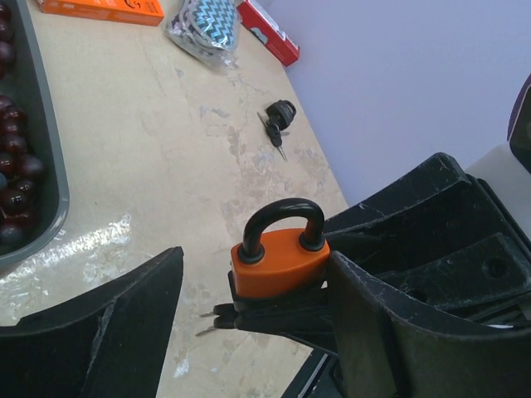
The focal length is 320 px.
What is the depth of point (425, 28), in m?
0.648
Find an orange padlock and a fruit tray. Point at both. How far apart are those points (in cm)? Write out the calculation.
Orange padlock: pixel (275, 263), depth ≈ 13.3 cm
Fruit tray: pixel (25, 83), depth ≈ 31.5 cm
Difference in the image plane ≈ 28.2 cm
Depth difference = 31.5 − 13.3 = 18.2 cm
Total distance = √(difference in the image plane² + depth difference²) = √(28.2² + 18.2²) = 33.6 cm
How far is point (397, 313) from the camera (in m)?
0.078
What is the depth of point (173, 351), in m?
0.383
